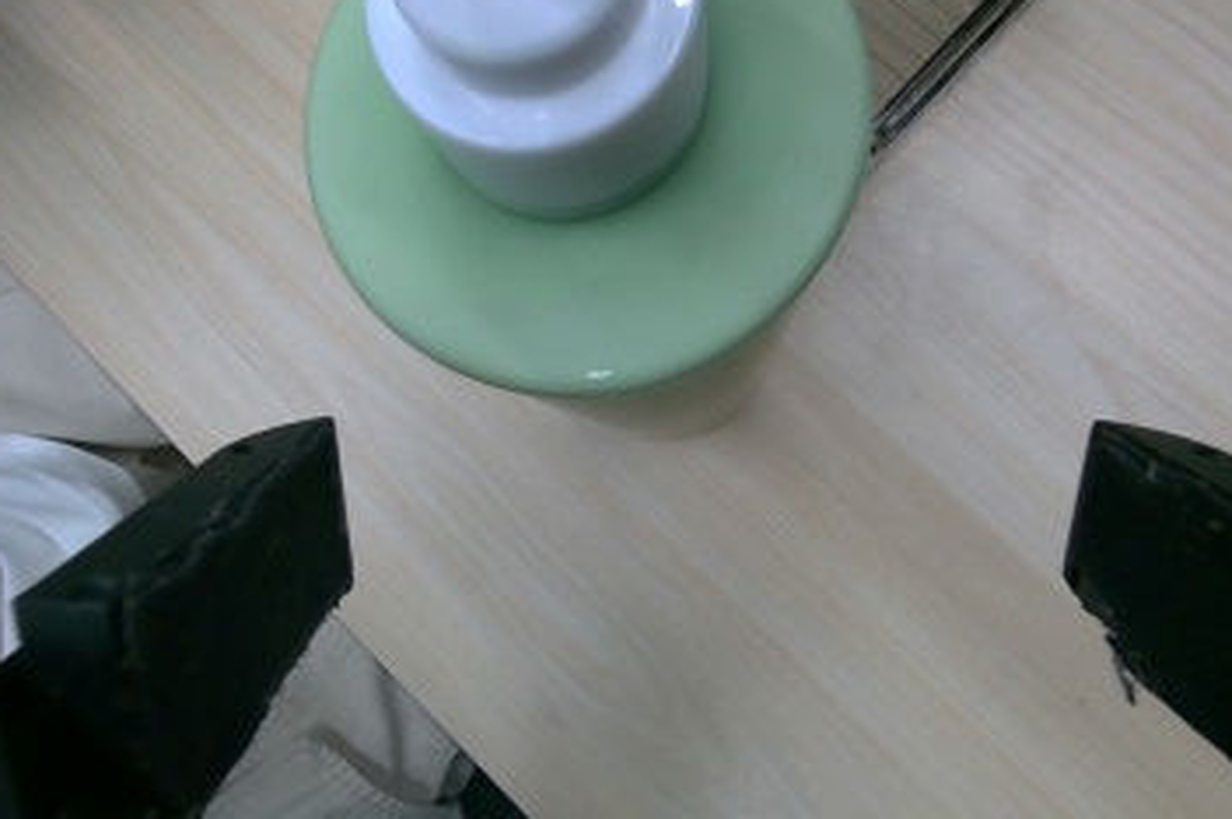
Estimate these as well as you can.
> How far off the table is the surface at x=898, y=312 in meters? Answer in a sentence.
Relative to the table, the height of the surface at x=898, y=312 is 0.00 meters.
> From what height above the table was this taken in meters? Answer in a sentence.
The camera is 0.28 meters above the table.
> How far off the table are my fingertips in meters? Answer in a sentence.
To bring its tips level with the table, the hand must descend 0.17 meters.
